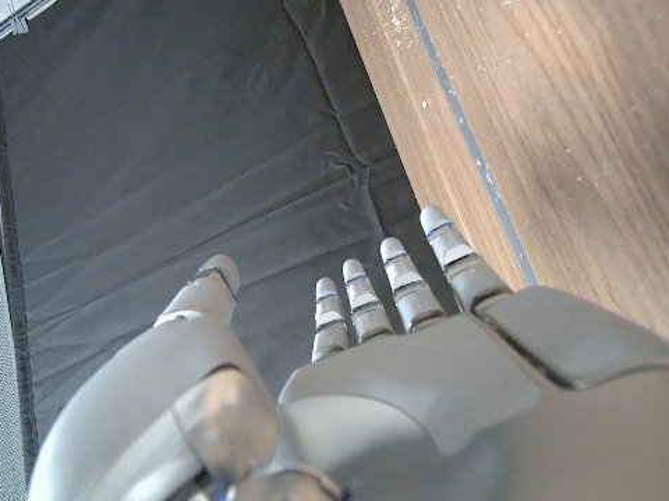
1. For the surface at [386, 170] and the surface at [577, 159], whose distance to the camera is larger?
the surface at [386, 170]
2. I need to know which of the surface at [661, 75] and the surface at [166, 266] is farther from the camera.
the surface at [166, 266]
3. How far apart are the surface at [87, 299] and the surface at [149, 244] in real space, point to point?
approx. 17 centimetres
4. Checking: how far is the surface at [149, 244] from my camera right now?
approx. 61 centimetres
